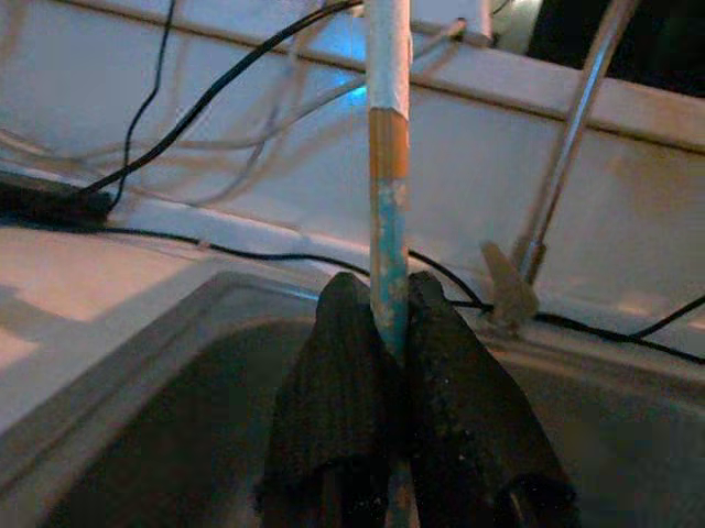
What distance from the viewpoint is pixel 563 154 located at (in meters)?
0.360

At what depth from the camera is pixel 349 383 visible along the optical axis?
0.201ft

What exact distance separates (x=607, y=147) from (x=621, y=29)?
0.110m

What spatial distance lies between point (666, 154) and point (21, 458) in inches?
20.02

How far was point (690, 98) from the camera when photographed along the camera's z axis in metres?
0.369

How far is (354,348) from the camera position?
0.221 ft

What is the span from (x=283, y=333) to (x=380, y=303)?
0.894 feet

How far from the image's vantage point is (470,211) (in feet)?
1.398

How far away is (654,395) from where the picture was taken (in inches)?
14.16

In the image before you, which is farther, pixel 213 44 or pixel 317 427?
pixel 213 44

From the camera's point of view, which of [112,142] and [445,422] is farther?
[112,142]

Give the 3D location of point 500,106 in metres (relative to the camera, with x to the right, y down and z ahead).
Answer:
(0.138, -0.139, 0.398)

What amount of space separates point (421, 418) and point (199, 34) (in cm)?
41.8

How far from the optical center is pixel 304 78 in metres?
0.397

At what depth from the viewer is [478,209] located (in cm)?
42.5

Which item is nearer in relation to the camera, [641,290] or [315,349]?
[315,349]

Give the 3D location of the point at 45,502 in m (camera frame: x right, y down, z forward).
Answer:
(-0.104, 0.084, 0.153)
